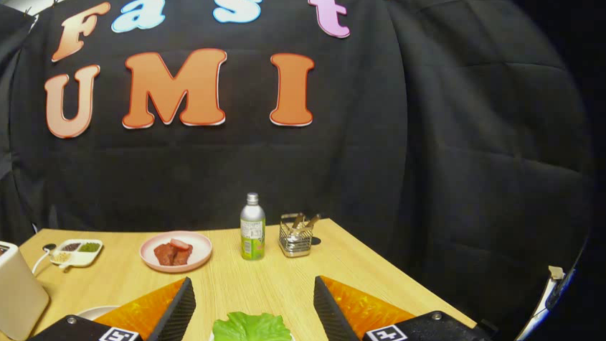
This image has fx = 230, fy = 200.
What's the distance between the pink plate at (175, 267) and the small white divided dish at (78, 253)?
33.1 centimeters
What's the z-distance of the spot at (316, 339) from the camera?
29.1 centimeters
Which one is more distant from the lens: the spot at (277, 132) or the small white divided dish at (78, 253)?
The spot at (277, 132)
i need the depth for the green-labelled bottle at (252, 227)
52.7 centimeters
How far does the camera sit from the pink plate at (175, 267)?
43.9 centimeters
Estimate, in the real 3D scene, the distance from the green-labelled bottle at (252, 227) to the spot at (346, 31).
86.0 centimeters
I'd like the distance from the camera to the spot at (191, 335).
26.6 centimeters
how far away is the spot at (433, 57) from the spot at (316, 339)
101.2 centimeters
